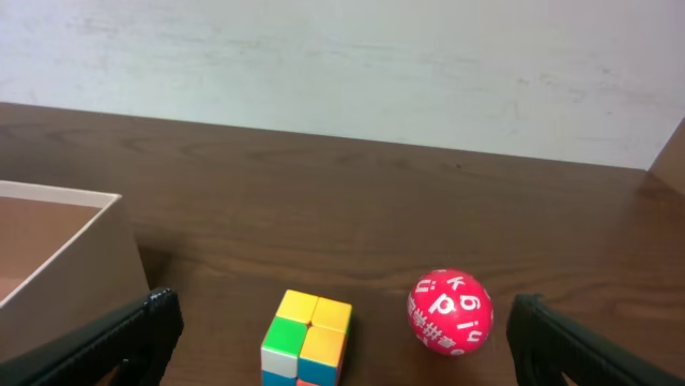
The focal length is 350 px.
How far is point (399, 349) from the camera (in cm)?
27.4
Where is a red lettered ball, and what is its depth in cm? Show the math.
Location: (451, 312)
Edge pixels: (450, 269), (450, 355)
Size in pixels = 355 - 269 = 86 px
Real size ≈ 6.0 cm
Depth = focal length · real size / size in pixels = 350 · 6.0 / 86 = 24.4 cm
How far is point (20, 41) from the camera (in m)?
0.557
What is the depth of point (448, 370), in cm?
26.3
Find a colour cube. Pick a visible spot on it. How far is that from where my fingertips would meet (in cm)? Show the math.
Where the fingertips would meet: pixel (338, 319), depth ≈ 9.5 cm
Colour cube: pixel (303, 346), depth ≈ 21.2 cm
Ahead = object depth - fingertip depth = 21.2 - 9.5 = 11.7 cm
Right of the fingertips ≈ -2.2 cm
Down from the fingertips ≈ 6.0 cm
Total distance = √(ahead² + right² + down²) = √(11.7² + (-2.2)² + 6.0²) = 13.3 cm
